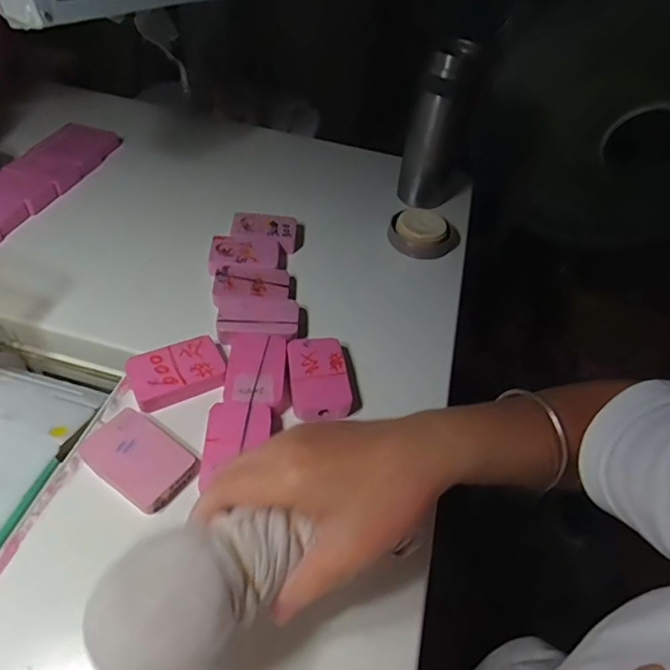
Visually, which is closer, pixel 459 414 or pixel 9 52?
pixel 459 414

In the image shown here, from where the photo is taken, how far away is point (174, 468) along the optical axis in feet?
1.11

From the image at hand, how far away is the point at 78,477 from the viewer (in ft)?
1.13

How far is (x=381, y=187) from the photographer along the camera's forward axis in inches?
25.38

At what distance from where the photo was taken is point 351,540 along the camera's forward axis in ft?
0.82

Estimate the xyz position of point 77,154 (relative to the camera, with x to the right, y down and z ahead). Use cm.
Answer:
(-30.7, -21.6, 58.8)

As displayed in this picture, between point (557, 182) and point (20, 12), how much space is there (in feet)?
2.69

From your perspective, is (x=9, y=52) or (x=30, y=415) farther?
(x=9, y=52)

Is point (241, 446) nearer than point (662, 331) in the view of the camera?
Yes

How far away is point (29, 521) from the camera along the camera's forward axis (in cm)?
32.1

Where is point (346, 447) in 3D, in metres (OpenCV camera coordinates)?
(0.006, 0.059, 0.259)

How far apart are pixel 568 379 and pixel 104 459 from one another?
134.3cm

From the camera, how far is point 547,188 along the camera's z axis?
36.03 inches

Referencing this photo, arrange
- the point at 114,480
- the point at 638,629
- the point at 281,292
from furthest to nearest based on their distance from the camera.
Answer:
1. the point at 281,292
2. the point at 114,480
3. the point at 638,629

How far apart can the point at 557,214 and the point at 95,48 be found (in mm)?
887

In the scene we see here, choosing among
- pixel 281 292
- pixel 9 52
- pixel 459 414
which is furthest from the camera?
pixel 9 52

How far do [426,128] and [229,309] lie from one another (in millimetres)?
307

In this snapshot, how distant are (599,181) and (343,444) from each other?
81.1cm

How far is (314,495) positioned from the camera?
25.0cm

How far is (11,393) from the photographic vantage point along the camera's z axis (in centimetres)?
37.5

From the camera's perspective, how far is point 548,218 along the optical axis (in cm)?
99.8

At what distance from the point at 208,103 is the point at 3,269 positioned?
0.40m

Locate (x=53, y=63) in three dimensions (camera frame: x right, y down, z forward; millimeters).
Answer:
(-474, -457, 830)
